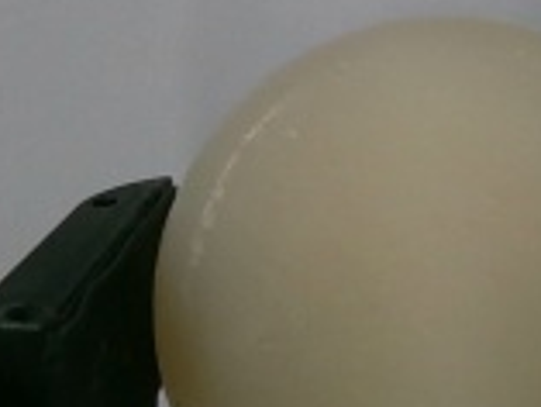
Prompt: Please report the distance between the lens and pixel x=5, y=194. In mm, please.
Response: Somewhere near 125 millimeters.

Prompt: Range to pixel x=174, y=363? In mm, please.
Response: It's about 75 millimeters away.

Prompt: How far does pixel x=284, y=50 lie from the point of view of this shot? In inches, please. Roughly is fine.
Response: I'd estimate 5 inches.

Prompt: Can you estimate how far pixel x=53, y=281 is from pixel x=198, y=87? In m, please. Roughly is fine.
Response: The distance is about 0.06 meters.

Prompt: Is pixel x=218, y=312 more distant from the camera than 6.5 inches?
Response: no

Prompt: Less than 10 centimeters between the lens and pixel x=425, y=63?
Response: yes

